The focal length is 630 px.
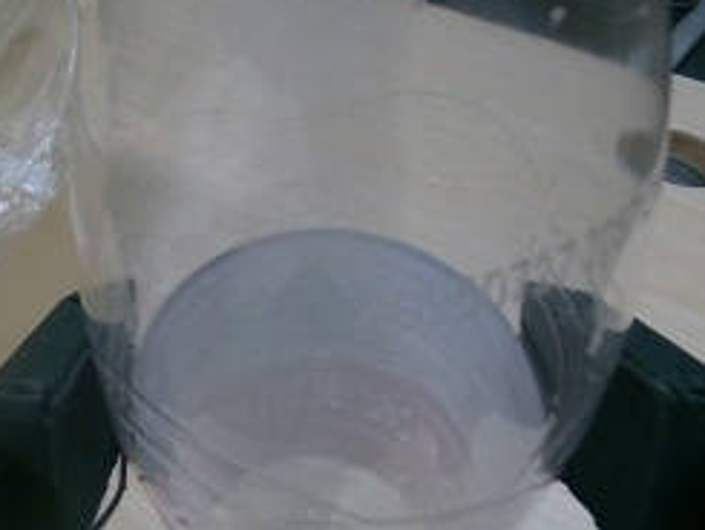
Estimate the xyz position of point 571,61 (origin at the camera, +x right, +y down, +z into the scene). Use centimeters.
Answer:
(13.3, -12.6, 40.9)

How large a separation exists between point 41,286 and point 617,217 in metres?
0.266

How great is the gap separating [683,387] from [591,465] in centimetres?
1.8

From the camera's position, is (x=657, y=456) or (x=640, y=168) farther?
(x=640, y=168)

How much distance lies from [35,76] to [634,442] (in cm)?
17.2

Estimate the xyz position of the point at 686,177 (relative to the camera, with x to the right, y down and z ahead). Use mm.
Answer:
(178, -47, 362)

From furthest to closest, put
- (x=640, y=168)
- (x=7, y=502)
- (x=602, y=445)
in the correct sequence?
(x=640, y=168) > (x=602, y=445) > (x=7, y=502)

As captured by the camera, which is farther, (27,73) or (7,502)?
(27,73)

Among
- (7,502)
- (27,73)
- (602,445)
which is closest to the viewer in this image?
(7,502)

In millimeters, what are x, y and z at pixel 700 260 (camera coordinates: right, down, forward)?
(157, -2, 307)

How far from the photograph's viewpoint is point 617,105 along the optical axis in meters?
0.386

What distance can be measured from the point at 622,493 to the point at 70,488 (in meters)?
0.067

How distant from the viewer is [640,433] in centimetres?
7.9

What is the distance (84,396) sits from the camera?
72 millimetres

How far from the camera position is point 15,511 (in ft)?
0.213

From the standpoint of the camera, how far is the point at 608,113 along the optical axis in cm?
37.9

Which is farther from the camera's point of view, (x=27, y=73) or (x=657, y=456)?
(x=27, y=73)

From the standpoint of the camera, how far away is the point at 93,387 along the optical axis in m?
0.075

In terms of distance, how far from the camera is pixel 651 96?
39.6cm

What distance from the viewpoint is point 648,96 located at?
1.297 feet

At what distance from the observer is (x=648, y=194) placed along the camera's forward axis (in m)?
0.336

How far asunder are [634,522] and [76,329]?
7.4 centimetres

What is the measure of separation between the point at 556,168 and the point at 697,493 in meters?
0.283
